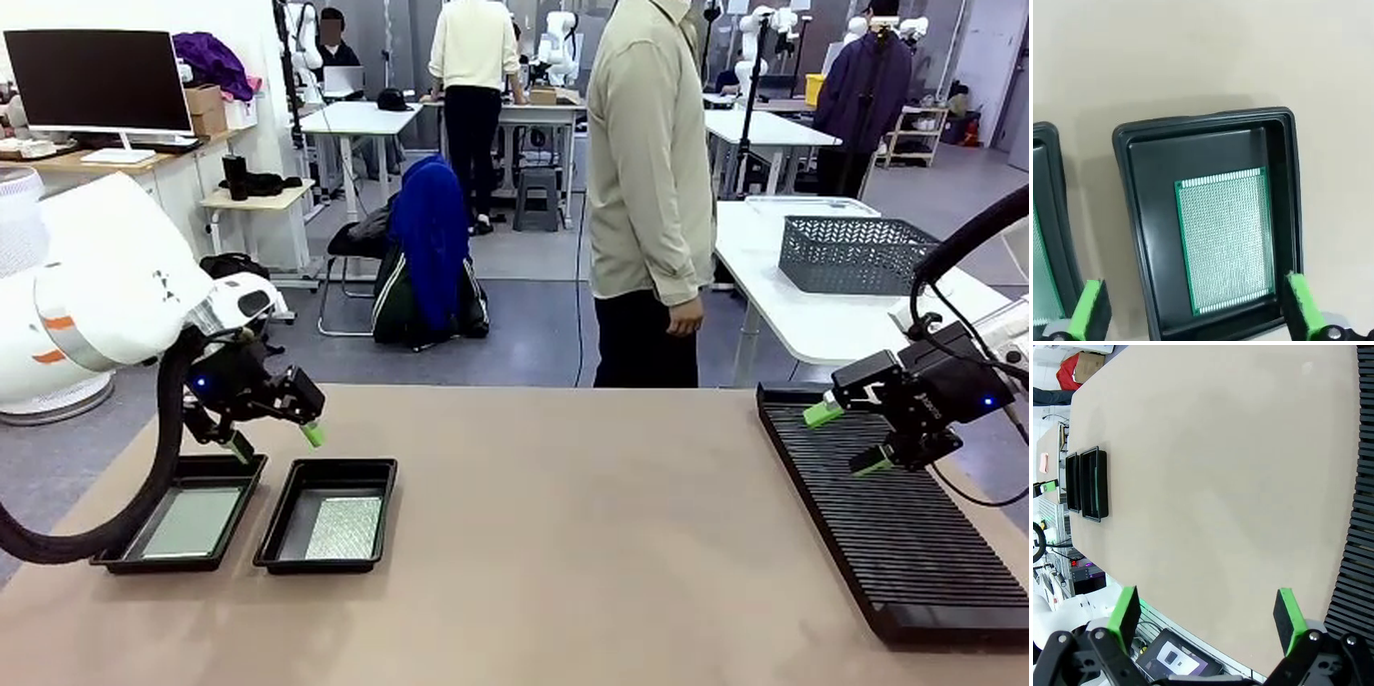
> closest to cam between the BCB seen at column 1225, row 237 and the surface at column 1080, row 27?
the surface at column 1080, row 27
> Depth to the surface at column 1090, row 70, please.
approximately 221 mm
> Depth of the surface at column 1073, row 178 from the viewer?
approximately 225 mm
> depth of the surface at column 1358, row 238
approximately 327 mm
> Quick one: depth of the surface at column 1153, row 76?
approximately 237 mm
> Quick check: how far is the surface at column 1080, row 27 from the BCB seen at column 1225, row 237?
approximately 202 mm
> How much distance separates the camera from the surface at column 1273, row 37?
approximately 268 mm
